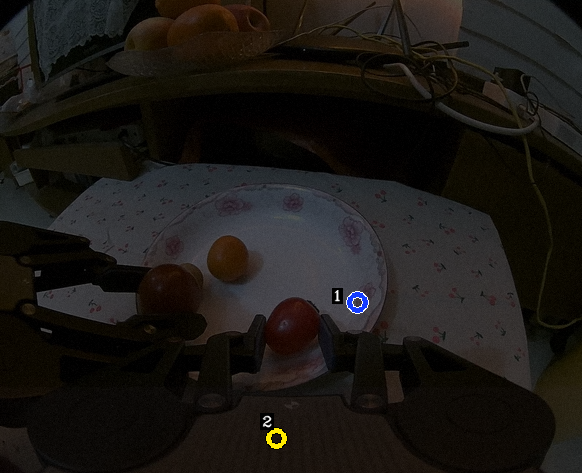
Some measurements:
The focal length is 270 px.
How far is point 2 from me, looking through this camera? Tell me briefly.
43 millimetres or so.
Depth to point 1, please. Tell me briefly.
Roughly 179 millimetres from the viewpoint.
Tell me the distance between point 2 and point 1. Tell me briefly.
I'd say 144 millimetres.
